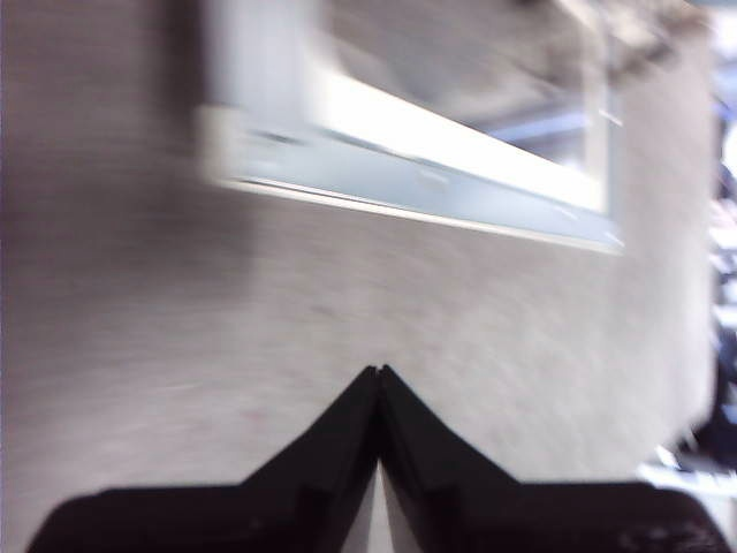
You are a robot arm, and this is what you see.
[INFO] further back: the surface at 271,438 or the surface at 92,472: The surface at 271,438.
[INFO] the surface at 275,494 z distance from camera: 5.8 cm.
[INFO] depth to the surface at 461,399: 29.5 cm.
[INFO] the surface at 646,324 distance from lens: 54.7 cm.
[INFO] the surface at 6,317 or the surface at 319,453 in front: The surface at 319,453.
